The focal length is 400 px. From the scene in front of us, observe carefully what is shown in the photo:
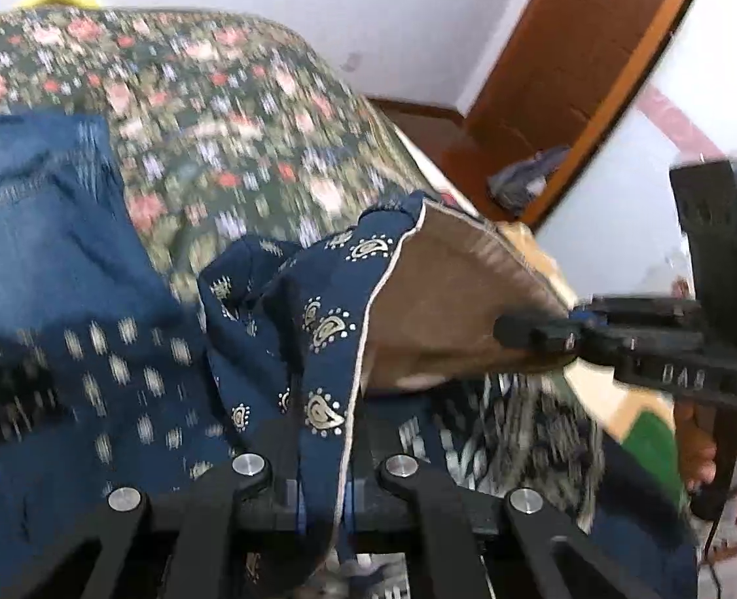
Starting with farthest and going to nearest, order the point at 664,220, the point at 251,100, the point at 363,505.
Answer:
the point at 664,220 > the point at 251,100 > the point at 363,505

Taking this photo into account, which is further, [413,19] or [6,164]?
[413,19]

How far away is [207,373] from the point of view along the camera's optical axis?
0.716ft

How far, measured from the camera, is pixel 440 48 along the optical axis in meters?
1.75

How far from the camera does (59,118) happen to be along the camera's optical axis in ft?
0.81

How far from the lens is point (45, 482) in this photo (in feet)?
0.52

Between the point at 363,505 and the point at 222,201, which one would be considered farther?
the point at 222,201

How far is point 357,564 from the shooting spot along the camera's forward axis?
176mm

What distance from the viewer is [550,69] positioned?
5.294ft

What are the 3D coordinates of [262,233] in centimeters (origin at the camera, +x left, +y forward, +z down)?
(9.1, 33.6, -5.7)

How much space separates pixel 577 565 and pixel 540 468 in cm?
20.5

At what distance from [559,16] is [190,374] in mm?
2191

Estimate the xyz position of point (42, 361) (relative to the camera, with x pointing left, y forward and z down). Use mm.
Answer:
(158, 147, 33)

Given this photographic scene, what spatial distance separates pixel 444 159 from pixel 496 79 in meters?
0.63

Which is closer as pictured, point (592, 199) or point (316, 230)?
point (316, 230)

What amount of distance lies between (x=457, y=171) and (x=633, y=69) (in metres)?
1.03

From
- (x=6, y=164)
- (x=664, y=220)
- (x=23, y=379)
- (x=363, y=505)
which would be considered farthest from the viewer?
(x=664, y=220)

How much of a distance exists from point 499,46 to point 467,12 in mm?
304

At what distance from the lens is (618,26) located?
1.23 metres

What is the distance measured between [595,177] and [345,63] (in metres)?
1.16

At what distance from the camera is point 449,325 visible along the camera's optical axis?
188 millimetres

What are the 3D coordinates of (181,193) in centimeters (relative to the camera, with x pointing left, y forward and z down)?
(17.3, 33.6, -9.9)

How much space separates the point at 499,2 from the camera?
161.5cm
